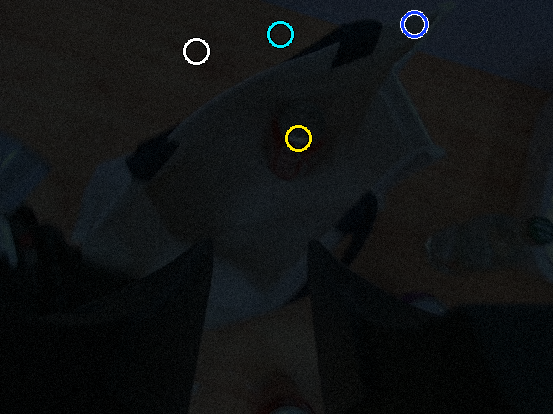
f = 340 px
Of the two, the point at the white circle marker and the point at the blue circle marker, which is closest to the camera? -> the point at the blue circle marker
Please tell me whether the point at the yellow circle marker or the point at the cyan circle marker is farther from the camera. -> the point at the cyan circle marker
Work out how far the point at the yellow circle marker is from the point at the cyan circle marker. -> 27.3 cm
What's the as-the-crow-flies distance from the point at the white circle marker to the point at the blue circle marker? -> 37.0 cm
